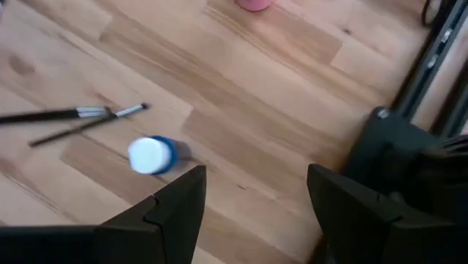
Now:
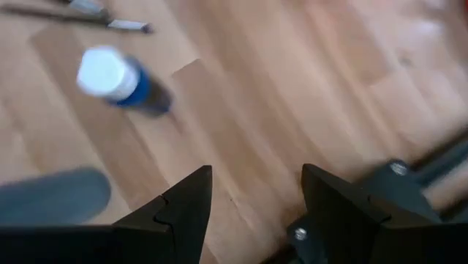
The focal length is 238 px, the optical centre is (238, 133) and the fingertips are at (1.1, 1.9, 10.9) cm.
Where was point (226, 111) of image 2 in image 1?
[235, 136]
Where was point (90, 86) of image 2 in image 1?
[144, 170]
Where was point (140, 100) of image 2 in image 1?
[176, 161]
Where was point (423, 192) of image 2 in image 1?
[410, 121]
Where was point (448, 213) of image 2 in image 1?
[437, 124]
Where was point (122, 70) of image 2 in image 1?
[161, 147]
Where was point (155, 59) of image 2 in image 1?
[161, 124]
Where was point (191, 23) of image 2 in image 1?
[174, 85]
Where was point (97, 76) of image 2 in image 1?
[145, 161]
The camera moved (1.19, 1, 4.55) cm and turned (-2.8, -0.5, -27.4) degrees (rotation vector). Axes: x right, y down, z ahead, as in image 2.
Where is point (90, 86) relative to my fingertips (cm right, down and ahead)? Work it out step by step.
Same point in image 1: (144, 170)
Lens distortion: small
With the camera's turn undone = (144, 170) rotated by (2.8, 0.5, 27.4) degrees = (143, 112)
Parallax in x = 143 - 90 = 53 px
Pixels from centre = 143 - 238 = -95 px
Depth = (focal length × move right - pixels from centre × move ahead) / parallax = (238 × 1.19 - (-95) × 4.55) / 53 = (283.22 - (-432.25)) / 53 = 715.47 / 53 = 13.5 cm
Right of the camera ≈ -8.6 cm
Down from the camera ≈ -2.7 cm
From the fingertips = (right, down, depth) - fingertips = (-8.6, -2.7, 13.5) - (1.1, 1.9, 10.9) = (-9.7, -4.6, 2.6) cm
Between the fingers? no
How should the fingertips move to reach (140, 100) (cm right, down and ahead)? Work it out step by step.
Same point in image 1: (176, 161)
Lens distortion: small
With the camera's turn undone = (176, 161) rotated by (2.8, 0.5, 27.4) degrees = (175, 119)
Parallax in x = 175 - 140 = 35 px
Pixels from centre = 175 - 238 = -63 px
Depth = (focal length × move right - pixels from centre × move ahead) / parallax = (238 × 1.19 - (-63) × 4.55) / 35 = (283.22 - (-286.65)) / 35 = 569.87 / 35 = 16.3 cm
Right of the camera = (x - centre x) × depth / focal length = (140 - 238) × 16.3 / 238 = -6.7 cm
Down from the camera = (y - centre y) × depth / focal length = (100 - 133) × 16.3 / 238 = -2.3 cm
From the fingertips = (right, down, depth) - fingertips = (-6.7, -2.3, 16.3) - (1.1, 1.9, 10.9) = (-7.8, -4.2, 5.4) cm
Between the fingers? no
